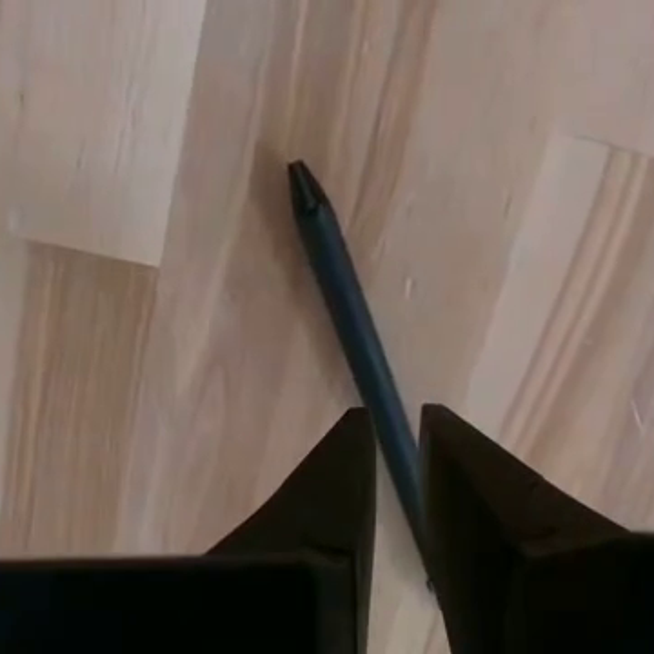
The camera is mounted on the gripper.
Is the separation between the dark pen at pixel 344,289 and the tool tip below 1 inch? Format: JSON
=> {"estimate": false}
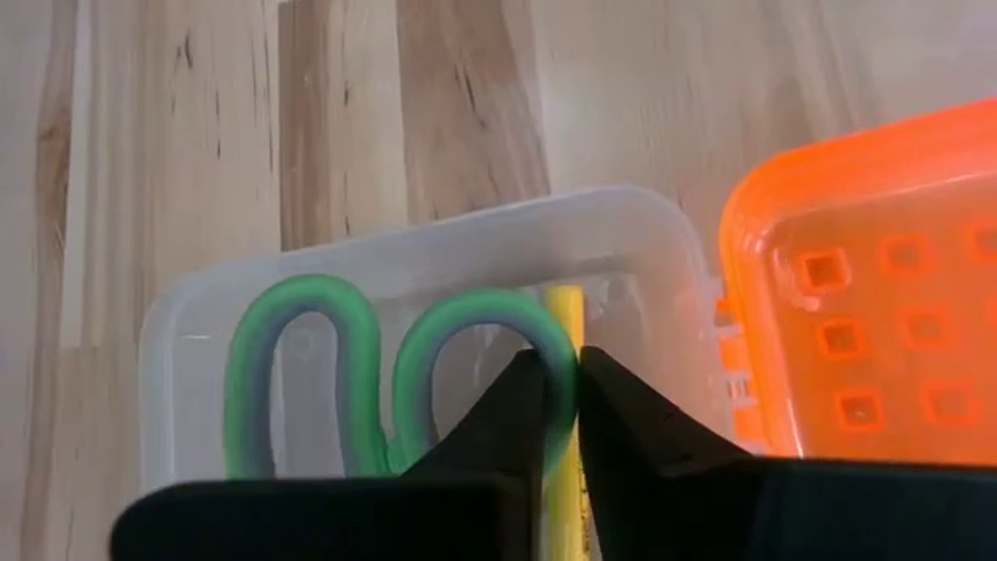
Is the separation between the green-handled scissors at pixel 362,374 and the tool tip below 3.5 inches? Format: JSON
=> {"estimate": true}
